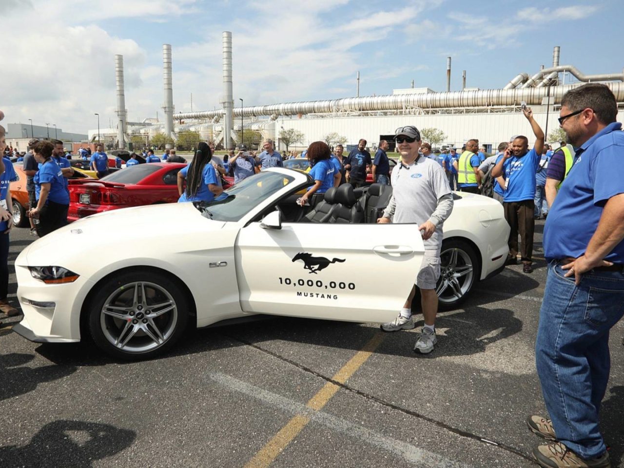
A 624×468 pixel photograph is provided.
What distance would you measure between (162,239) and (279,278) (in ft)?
3.05

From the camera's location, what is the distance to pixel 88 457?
2310 mm

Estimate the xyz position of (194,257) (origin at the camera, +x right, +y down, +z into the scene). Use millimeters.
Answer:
(-880, 174, 3333)

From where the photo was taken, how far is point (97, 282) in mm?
3121

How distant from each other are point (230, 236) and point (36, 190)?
16.2 ft

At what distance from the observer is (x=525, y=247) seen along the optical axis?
20.6ft

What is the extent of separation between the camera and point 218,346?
12.0ft

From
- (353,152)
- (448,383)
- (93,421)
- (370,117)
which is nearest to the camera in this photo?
(93,421)

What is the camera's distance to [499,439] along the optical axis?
8.27 feet

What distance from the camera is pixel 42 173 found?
5087 millimetres

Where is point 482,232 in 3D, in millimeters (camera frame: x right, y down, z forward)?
(1748, -13, 4650)

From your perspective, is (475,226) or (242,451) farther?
(475,226)

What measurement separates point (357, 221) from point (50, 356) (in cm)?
287

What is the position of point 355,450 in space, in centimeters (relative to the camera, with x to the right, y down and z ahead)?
(23, 116, 240)

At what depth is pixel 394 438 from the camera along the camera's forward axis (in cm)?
251

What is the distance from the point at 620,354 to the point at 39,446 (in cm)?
417

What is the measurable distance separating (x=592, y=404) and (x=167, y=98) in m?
84.6

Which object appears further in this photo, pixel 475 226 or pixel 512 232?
pixel 512 232

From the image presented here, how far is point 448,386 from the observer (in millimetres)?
3104

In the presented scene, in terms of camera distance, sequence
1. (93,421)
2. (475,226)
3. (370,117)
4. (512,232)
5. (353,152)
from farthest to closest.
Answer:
(370,117)
(353,152)
(512,232)
(475,226)
(93,421)

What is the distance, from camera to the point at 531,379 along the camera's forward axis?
3242 millimetres

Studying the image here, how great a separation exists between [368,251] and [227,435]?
63.4 inches

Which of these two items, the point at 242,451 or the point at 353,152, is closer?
the point at 242,451
